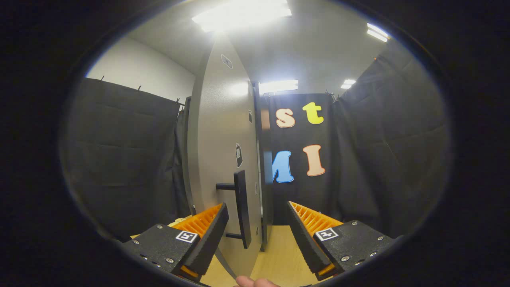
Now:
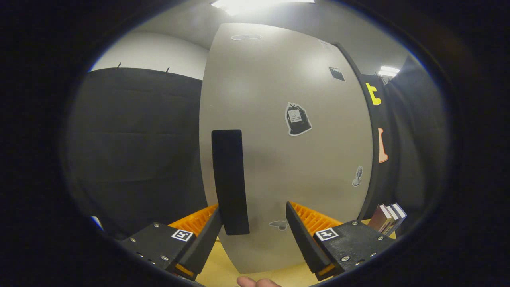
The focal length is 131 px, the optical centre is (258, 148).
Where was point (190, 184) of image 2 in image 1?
[155, 192]
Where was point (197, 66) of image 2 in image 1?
[166, 83]
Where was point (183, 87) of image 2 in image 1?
[151, 106]
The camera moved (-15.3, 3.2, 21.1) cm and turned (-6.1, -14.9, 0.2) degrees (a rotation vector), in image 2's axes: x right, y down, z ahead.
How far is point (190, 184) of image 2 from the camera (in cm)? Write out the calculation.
Match in image 1: (155, 192)
Lens distortion: too large to triangulate
Depth ≈ 92.6 cm
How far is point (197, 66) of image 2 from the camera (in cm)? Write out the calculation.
Match in image 1: (166, 83)
Lens distortion: too large to triangulate
Depth ≈ 119.8 cm
